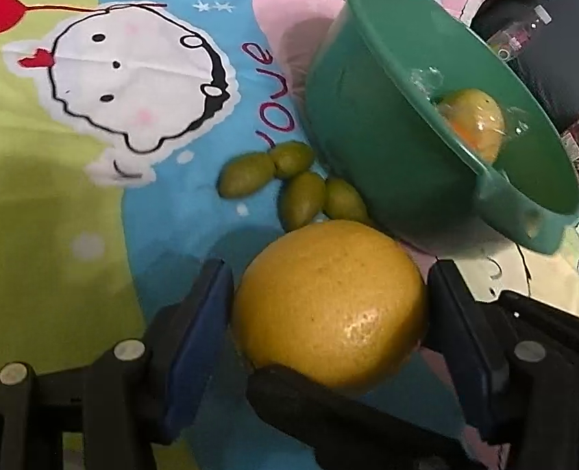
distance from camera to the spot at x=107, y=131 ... 16 cm.
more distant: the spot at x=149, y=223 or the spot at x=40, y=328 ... The spot at x=149, y=223.
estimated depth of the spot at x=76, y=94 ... 16 cm.
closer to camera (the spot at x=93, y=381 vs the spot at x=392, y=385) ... The spot at x=93, y=381.
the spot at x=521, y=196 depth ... 16 cm.
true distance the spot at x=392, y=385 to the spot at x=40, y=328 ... 14 cm.
